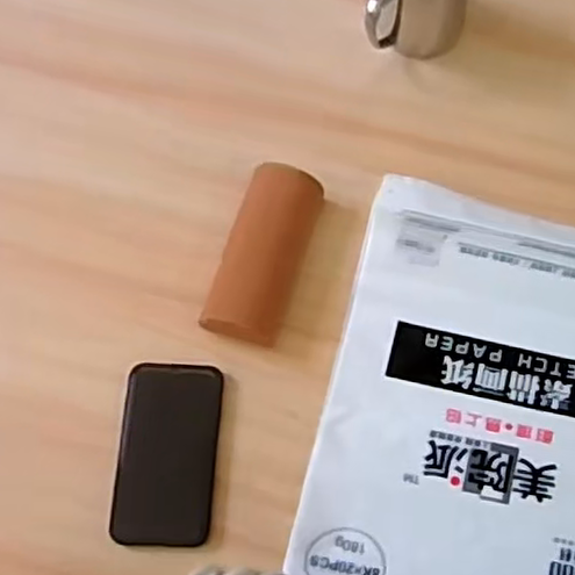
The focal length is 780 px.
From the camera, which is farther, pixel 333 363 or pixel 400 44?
pixel 400 44

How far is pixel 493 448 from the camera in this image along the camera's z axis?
0.615 metres

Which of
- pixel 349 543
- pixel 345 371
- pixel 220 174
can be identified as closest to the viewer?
pixel 349 543

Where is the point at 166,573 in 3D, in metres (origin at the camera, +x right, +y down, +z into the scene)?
(-0.095, 0.225, 0.612)

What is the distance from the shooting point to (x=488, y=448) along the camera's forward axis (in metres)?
0.615

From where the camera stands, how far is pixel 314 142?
0.761m

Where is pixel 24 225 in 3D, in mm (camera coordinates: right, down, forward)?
(-226, -47, 771)

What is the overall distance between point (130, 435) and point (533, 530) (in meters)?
0.336

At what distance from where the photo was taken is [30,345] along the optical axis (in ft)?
2.378

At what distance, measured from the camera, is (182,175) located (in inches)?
30.36

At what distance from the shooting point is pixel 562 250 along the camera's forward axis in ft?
2.213

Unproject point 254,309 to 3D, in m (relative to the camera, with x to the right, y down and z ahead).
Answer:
(-0.025, 0.021, 0.675)

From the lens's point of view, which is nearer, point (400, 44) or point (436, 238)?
point (436, 238)

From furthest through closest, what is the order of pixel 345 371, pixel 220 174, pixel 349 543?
pixel 220 174, pixel 345 371, pixel 349 543

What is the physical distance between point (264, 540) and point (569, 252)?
14.21 inches

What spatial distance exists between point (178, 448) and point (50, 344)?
15.7 cm

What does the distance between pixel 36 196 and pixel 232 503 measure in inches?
13.38

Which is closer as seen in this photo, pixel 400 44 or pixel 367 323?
pixel 367 323

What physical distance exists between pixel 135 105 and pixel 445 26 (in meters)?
0.299

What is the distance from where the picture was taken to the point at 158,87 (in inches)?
32.45

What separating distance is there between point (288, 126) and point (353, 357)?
239 millimetres

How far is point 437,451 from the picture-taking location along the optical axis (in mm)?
624

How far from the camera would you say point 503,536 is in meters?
0.589
